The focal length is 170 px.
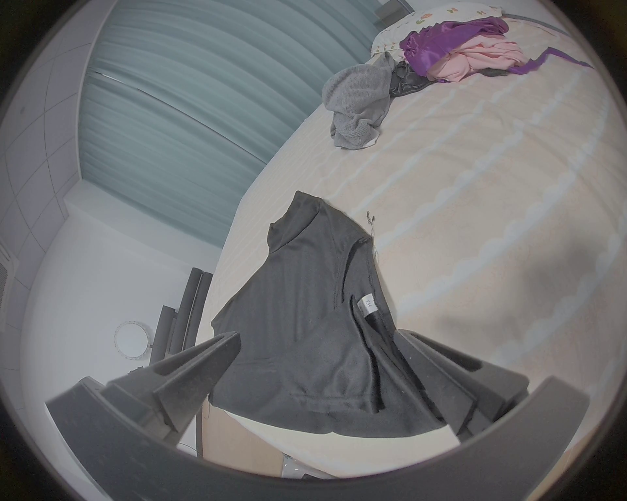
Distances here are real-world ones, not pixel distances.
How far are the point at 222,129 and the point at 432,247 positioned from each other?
5.917ft

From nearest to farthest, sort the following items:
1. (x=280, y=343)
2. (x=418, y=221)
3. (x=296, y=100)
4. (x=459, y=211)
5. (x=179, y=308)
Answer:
1. (x=459, y=211)
2. (x=418, y=221)
3. (x=280, y=343)
4. (x=296, y=100)
5. (x=179, y=308)

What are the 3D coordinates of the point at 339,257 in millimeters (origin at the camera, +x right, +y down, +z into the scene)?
(34, 9, 220)

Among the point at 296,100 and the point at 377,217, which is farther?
the point at 296,100

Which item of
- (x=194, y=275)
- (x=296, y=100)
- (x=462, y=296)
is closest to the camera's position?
(x=462, y=296)

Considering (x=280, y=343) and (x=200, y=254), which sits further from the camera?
(x=200, y=254)

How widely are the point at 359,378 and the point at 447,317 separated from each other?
0.304 ft

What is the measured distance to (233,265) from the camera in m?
0.68

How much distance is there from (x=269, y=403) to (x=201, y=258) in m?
2.67

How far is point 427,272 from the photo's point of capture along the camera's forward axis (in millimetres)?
141

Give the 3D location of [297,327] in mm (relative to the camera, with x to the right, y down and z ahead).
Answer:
(-24, 111, 234)

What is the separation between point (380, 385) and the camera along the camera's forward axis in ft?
0.38

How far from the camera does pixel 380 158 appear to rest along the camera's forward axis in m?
0.25

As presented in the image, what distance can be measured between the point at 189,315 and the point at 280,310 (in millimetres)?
2269

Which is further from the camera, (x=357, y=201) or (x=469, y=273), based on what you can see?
(x=357, y=201)

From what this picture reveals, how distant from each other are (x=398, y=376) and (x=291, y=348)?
6.02 inches

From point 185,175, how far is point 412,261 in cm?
227.0

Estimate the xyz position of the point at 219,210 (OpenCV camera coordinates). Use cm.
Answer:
(-122.5, -53.1, 200.9)

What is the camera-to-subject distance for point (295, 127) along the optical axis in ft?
4.10

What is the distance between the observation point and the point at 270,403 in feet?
0.66

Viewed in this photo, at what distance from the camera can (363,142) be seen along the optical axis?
28.1 centimetres

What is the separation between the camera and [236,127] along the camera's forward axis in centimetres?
122.0

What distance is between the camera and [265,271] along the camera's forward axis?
15.49 inches
